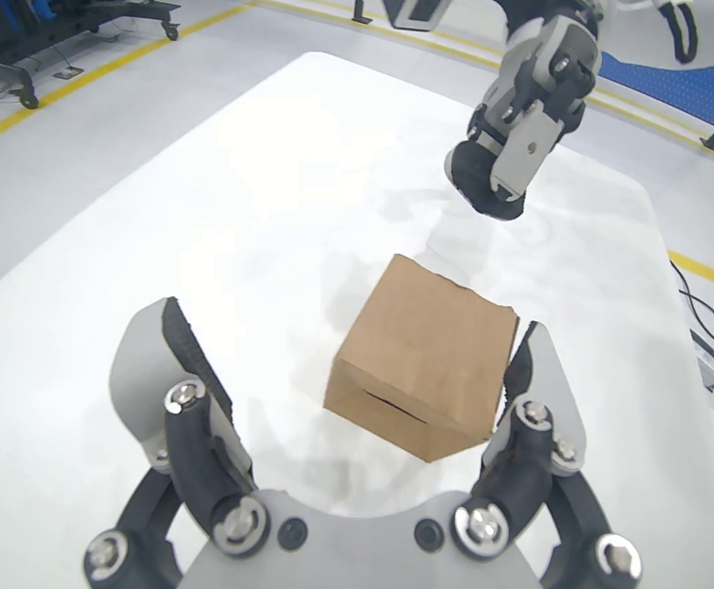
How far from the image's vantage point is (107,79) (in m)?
1.577

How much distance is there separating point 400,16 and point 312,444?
0.270 m

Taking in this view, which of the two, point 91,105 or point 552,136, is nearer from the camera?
point 552,136

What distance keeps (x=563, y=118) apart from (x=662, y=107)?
129.36 inches

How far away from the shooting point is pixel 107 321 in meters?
0.218

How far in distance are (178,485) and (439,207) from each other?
34.5 cm

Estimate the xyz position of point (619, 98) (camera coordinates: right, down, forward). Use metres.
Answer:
(2.008, -1.509, 2.310)

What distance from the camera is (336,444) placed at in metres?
0.197

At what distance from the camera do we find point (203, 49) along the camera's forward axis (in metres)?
1.898

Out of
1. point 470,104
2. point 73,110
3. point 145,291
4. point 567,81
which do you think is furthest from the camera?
point 470,104

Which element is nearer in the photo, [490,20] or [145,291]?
[145,291]

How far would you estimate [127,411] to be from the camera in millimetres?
72

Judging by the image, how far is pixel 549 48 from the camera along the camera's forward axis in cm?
17.1

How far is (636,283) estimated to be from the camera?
1.132ft

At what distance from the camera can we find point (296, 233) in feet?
0.975

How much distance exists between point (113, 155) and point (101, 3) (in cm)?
125.2

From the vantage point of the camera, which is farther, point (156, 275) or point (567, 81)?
point (156, 275)

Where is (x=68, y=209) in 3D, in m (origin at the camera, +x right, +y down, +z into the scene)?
(-0.972, -0.289, 1.049)

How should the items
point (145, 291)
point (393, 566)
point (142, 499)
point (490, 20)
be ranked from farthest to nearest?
1. point (490, 20)
2. point (145, 291)
3. point (142, 499)
4. point (393, 566)

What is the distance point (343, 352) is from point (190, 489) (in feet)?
0.293

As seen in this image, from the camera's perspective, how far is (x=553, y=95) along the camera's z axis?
0.168 m

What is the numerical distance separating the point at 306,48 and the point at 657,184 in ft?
7.623

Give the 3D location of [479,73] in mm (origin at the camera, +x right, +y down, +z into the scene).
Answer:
(884, -1600, 2283)
